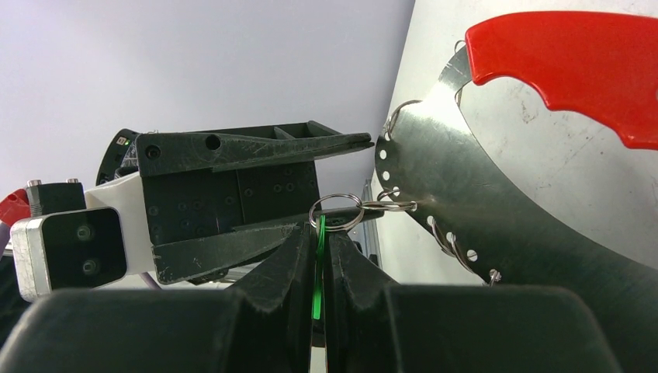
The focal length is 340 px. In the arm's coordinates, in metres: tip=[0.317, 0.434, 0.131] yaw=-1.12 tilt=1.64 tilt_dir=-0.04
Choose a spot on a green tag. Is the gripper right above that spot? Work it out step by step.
Green tag: pixel (320, 227)
Where the gripper would land: (568, 258)
Offset right in the image ≈ 0.010 m (as if seen from straight overhead; perspective puts the point's pixel left of the landing spot)
Offset up in the image ≈ -0.017 m (as if seen from straight overhead; perspective puts the point's pixel above the landing spot)
Image right, in the arm's axes = (cos(yaw), sin(yaw)) = (cos(-1.12), sin(-1.12)) = (0.436, -0.900)
Image up, in the arm's axes = (-sin(yaw), cos(yaw)) = (0.900, 0.436)
Move = offset right × image right + offset up × image up = 0.010 × (0.436, -0.900) + (-0.017) × (0.900, 0.436) = (-0.011, -0.016) m
Goal = tip + move = (0.317, 0.434) + (-0.011, -0.016) = (0.306, 0.418) m
Distance to move = √((-0.011)² + (-0.016)²) = 0.019 m
Lined up (within 0.02 m)? 0.019 < 0.02, so yes
